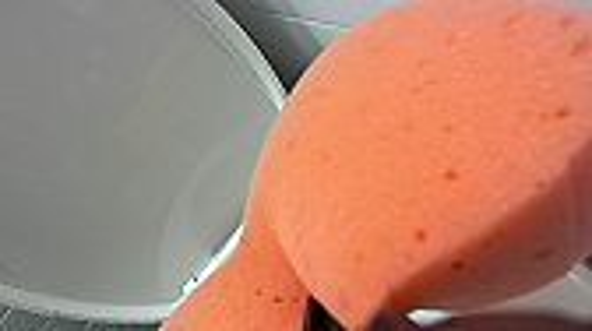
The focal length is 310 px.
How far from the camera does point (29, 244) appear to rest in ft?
1.054

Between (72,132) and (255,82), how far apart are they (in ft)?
0.639

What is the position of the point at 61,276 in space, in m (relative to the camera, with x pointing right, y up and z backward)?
(-0.254, -0.122, -0.344)

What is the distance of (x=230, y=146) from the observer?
37.8cm

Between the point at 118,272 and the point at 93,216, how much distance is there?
80 mm

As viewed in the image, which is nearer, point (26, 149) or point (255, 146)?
point (26, 149)

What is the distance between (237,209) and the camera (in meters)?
0.410

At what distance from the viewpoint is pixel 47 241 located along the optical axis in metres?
0.327

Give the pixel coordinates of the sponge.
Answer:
[424,167]

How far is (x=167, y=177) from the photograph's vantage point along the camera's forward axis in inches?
14.10

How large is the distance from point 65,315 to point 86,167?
0.172 metres

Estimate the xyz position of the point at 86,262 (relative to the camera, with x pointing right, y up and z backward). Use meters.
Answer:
(-0.230, -0.108, -0.350)

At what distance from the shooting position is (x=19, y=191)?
0.990 feet

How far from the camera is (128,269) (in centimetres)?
37.3

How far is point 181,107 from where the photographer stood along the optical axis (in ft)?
1.107

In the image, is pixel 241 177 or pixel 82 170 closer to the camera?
pixel 82 170

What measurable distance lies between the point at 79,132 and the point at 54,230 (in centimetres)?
11.3
